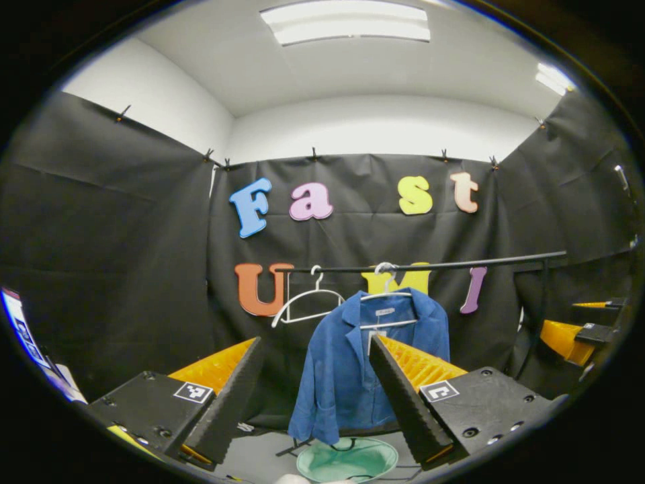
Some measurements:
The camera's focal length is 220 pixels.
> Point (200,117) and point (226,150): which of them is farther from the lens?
point (226,150)
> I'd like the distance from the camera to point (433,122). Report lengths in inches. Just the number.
55.5
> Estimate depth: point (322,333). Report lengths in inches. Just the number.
19.4
